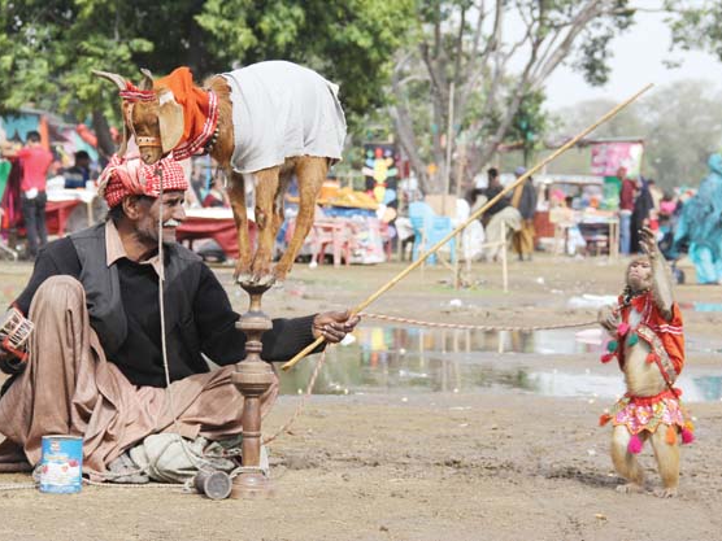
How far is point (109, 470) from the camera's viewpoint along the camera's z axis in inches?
405

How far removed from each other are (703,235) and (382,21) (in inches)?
281

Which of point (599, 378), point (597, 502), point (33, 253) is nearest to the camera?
point (597, 502)

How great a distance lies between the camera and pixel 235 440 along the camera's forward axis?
10692mm

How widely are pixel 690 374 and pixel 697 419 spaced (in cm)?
442

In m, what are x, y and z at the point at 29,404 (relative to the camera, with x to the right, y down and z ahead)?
(-1.34, 0.54, 10.17)

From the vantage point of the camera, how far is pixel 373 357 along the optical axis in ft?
67.5

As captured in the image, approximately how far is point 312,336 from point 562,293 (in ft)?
78.7

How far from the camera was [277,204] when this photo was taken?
599 inches

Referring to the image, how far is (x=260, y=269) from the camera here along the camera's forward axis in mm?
11372

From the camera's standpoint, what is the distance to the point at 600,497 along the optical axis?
1034 centimetres

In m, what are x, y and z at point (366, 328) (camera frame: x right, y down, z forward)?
(0.06, 0.59, 25.52)

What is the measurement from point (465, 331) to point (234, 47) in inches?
655

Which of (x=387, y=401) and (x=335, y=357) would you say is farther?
(x=335, y=357)

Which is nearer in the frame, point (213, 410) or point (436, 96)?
point (213, 410)

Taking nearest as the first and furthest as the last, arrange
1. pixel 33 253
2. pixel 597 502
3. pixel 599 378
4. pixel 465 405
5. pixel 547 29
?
pixel 597 502
pixel 465 405
pixel 599 378
pixel 33 253
pixel 547 29

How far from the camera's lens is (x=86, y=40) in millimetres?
40610

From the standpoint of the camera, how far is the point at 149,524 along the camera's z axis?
8780mm

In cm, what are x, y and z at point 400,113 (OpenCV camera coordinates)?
(103, -407, 6521)

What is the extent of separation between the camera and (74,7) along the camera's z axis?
42.3 metres

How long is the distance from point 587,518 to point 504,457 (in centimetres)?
259

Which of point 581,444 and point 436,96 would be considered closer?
point 581,444

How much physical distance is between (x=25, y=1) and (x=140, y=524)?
33004 millimetres
